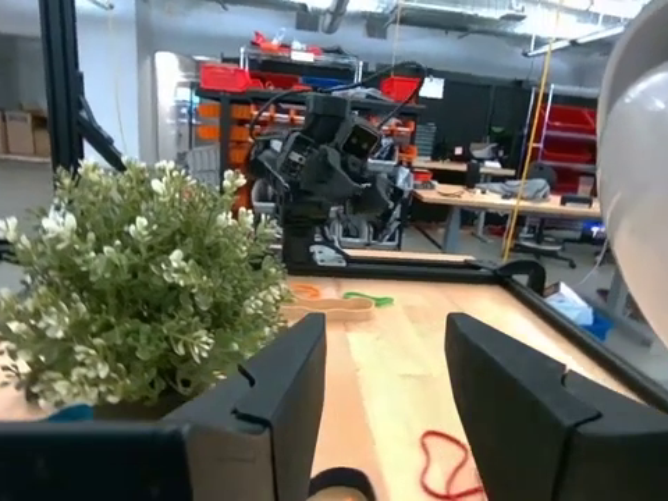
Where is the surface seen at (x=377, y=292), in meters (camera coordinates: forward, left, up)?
(0.710, -0.069, -0.067)

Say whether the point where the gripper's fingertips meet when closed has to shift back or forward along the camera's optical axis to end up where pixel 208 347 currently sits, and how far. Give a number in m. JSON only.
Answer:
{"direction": "forward", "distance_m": 0.072}

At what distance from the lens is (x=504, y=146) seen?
4707 millimetres

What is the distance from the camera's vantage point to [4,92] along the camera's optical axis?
458.3 cm

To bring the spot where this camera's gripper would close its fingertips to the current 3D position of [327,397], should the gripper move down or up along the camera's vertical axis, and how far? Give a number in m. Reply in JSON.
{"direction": "down", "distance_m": 0.121}

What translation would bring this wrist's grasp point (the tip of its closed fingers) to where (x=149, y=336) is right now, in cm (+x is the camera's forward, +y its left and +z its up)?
(7.1, 8.6, -1.5)

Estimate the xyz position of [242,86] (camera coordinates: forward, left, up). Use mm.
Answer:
(2526, 511, 916)

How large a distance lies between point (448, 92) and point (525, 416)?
4985mm

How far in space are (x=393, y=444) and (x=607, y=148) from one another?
33.0 cm

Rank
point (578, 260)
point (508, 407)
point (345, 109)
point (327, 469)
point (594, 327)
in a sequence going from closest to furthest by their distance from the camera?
point (508, 407), point (327, 469), point (345, 109), point (594, 327), point (578, 260)

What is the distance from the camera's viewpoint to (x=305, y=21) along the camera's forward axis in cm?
452.3

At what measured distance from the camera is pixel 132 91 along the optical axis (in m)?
4.516

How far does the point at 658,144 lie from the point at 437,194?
2437 mm

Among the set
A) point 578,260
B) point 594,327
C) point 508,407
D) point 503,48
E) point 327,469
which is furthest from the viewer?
point 503,48

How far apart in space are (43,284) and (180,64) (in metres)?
4.889

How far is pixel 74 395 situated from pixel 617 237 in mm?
185

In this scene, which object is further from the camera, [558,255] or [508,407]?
[558,255]

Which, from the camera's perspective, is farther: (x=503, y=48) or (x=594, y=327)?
(x=503, y=48)

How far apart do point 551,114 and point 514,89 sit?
0.513m

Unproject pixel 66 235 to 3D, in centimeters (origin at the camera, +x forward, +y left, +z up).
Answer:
(18.3, 10.9, 0.6)

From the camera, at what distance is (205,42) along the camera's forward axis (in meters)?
4.491

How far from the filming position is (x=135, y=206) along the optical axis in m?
0.209

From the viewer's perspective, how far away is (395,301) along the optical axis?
0.683 m

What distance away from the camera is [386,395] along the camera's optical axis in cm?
43.7

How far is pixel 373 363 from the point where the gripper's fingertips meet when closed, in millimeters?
400

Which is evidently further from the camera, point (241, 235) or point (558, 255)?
point (558, 255)

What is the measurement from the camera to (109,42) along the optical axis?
4.384 meters
